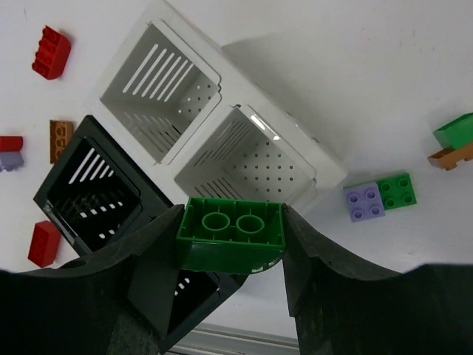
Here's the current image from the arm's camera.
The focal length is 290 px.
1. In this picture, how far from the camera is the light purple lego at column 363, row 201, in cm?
roughly 27.4 centimetres
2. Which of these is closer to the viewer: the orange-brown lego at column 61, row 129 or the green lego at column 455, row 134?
the green lego
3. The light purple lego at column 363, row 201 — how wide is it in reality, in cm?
roughly 3.1 centimetres
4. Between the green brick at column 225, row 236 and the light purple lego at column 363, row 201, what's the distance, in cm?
roughly 19.0 centimetres
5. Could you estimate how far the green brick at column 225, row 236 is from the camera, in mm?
roughly 129 millimetres
